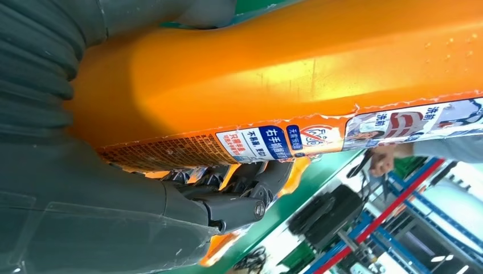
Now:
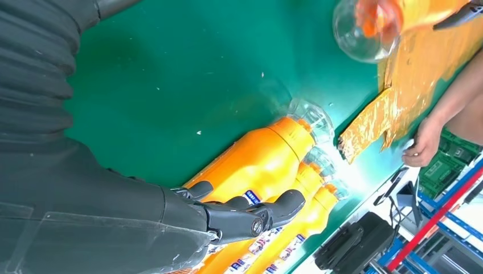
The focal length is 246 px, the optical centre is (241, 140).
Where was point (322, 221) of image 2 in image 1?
[294, 181]
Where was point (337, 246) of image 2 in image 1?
[309, 214]
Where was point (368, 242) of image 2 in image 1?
[339, 211]
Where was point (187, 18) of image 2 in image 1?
out of view
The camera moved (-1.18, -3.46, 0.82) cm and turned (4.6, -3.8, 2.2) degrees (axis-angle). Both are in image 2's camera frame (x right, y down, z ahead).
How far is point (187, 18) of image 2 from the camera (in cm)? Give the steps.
In image 1: out of view, so can't triangulate
Depth ≈ 17.8 cm
